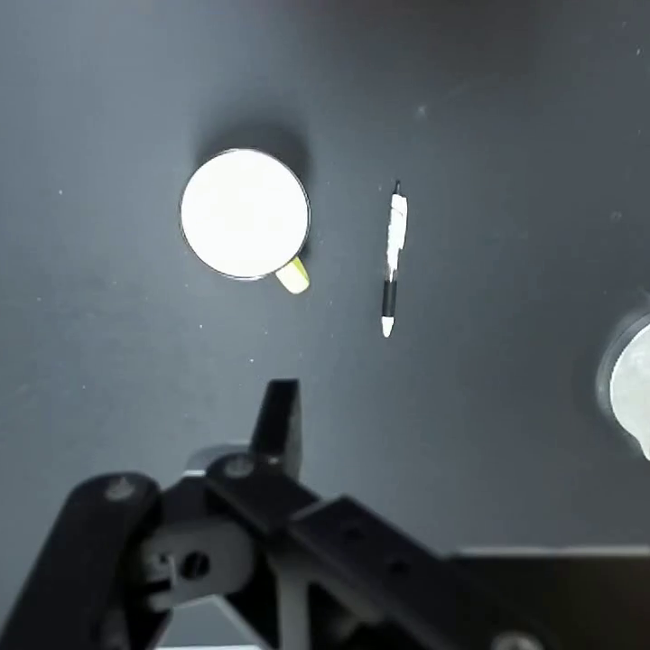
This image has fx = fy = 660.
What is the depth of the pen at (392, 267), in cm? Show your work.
True span ≈ 13.4 cm
Edges: (385, 337), (400, 192)
Span in the image = √((400 − 385)² + (337 − 192)²) = 146 px
Depth = focal length × true span / span in the image = 660 × 13.4 / 146 = 60.6 cm
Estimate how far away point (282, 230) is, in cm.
49.2
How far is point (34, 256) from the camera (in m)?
0.56
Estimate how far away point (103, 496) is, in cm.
10.4
